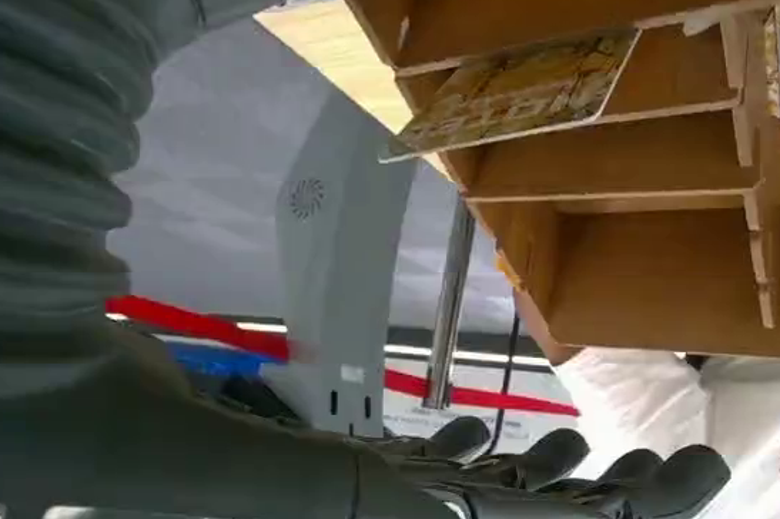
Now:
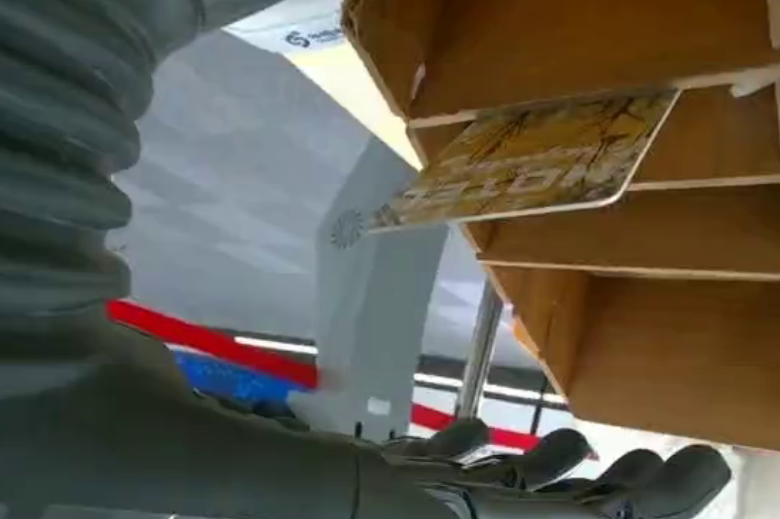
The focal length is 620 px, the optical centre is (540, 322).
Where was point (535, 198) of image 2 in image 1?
[529, 122]
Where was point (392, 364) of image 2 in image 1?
[362, 333]
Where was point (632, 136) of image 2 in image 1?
[603, 69]
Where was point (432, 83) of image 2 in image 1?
[418, 33]
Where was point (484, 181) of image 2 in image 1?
[481, 113]
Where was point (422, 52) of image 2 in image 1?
[404, 5]
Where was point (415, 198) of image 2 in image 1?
[422, 132]
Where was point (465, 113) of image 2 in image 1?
[451, 60]
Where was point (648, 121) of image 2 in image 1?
[616, 56]
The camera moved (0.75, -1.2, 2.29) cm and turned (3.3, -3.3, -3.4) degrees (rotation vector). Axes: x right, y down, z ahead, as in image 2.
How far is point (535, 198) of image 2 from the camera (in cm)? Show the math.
Match in image 1: (529, 122)
Lens distortion: small
Corrected for the turn = (529, 122) rotated by (-3.3, 3.3, 3.4) degrees = (575, 161)
Disparity in x = 575 - 535 = 40 px
Pixels from centre = 575 - 540 = 35 px
Depth = (focal length * move right - pixels from centre * move ahead) / disparity = (620 * 0.75 - 35 * 2.29) / 40 = (465 - 80.15) / 40 = 384.85 / 40 = 9.6 cm
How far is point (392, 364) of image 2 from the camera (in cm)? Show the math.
Match in image 1: (362, 333)
Lens distortion: small
Corrected for the turn = (362, 333) rotated by (-3.3, 3.3, 3.4) degrees = (398, 359)
Disparity in x = 398 - 392 = 6 px, too small to triangulate
Depth ≈ 131.5 cm
